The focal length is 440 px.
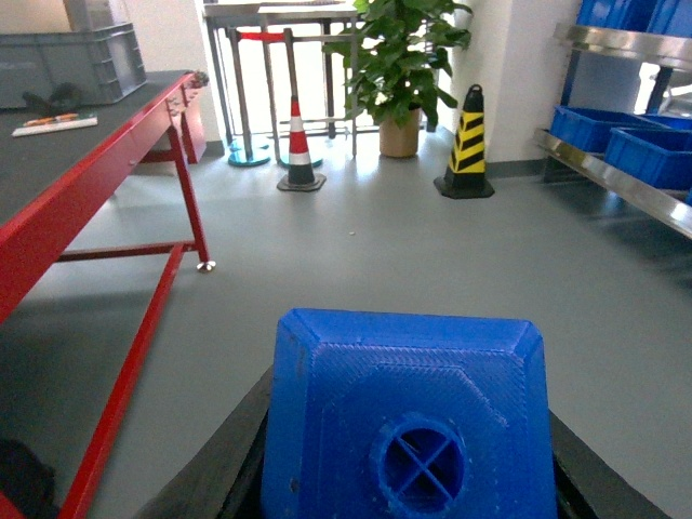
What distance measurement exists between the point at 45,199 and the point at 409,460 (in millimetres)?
984

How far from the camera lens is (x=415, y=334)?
0.220 feet

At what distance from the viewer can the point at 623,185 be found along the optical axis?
201.9 cm

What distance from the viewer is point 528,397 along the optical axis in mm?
65

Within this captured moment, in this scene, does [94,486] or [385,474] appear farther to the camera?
[94,486]

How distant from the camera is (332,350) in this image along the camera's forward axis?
64 millimetres

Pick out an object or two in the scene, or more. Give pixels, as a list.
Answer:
- grey crate (70,65)
- red-framed table (98,207)

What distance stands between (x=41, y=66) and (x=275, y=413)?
1.771 m

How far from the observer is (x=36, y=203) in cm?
81.2

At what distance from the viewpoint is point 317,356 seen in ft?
0.210

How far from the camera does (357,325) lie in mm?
69

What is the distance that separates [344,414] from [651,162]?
231.5 centimetres

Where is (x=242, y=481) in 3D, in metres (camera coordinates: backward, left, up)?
(-0.065, 0.017, -0.032)

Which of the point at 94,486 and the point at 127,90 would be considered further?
the point at 127,90

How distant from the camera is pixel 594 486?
6.3 centimetres

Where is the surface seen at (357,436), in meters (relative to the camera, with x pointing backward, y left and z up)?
(-0.063, 0.000, -0.024)

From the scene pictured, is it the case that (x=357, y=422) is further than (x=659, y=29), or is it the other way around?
(x=659, y=29)
